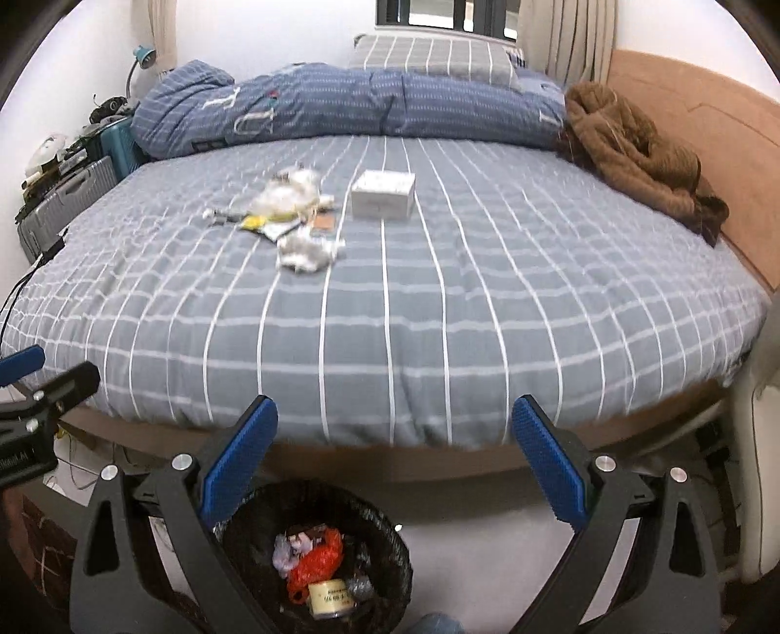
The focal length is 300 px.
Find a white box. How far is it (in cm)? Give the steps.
Pixel: (383, 194)
Edges: (350, 193), (414, 197)
Size in the image = √((414 − 350)² + (197 − 193)²) = 64 px
Real size ≈ 7.6 cm
Distance = focal length × real size / size in the image = 300 × 7.6 / 64 = 35.6 cm
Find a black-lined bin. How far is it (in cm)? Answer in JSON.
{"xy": [314, 565], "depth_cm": 35.7}
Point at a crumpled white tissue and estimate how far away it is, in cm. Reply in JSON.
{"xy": [306, 254], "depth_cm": 25.6}
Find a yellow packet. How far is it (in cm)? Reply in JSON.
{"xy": [253, 222], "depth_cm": 33.2}
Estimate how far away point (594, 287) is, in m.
0.278
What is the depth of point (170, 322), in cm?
21.5
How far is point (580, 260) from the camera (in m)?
0.318
